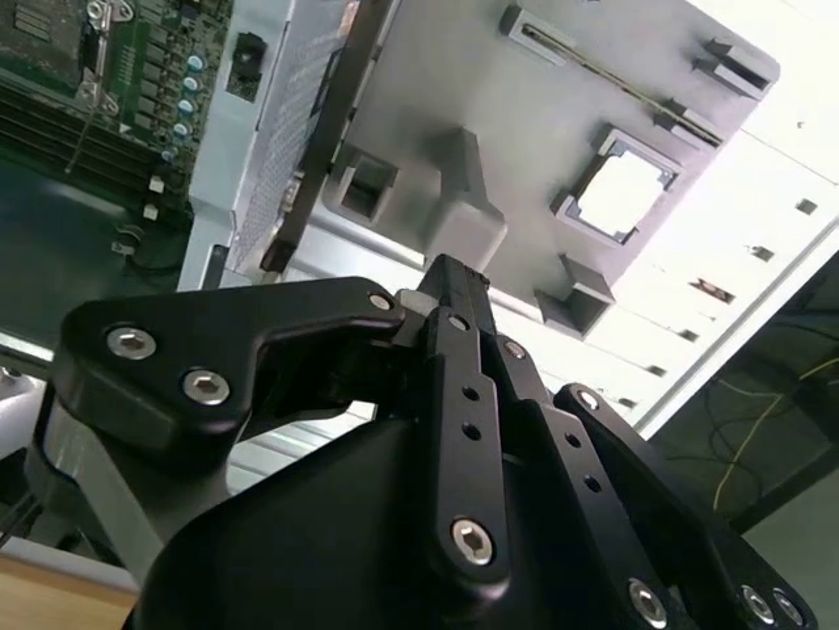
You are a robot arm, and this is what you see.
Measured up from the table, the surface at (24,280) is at eleven centimetres.
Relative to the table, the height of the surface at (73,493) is twenty-nine centimetres.
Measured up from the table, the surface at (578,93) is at zero centimetres.
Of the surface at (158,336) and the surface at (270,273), the surface at (270,273) is lower.
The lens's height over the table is thirty-four centimetres.
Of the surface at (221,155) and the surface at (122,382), the surface at (122,382) is higher.
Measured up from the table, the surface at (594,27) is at zero centimetres.
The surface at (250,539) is thirty centimetres above the table.
